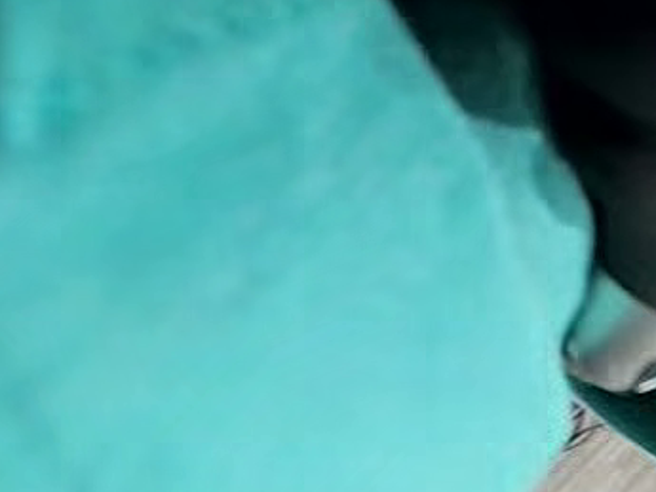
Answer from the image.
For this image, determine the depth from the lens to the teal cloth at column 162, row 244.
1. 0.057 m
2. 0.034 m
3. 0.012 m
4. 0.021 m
1. 0.057 m
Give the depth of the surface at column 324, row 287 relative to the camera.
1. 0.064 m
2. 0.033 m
1. 0.064 m
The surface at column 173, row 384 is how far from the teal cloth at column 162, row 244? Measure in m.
0.014 m
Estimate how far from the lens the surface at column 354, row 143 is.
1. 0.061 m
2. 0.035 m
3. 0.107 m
1. 0.061 m
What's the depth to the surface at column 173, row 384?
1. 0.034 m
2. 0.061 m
2. 0.061 m
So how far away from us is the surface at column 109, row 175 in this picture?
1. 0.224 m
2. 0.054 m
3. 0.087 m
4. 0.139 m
2. 0.054 m
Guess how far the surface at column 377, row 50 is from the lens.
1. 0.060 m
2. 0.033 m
1. 0.060 m
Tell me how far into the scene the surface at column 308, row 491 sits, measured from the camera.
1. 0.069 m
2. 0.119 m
1. 0.069 m
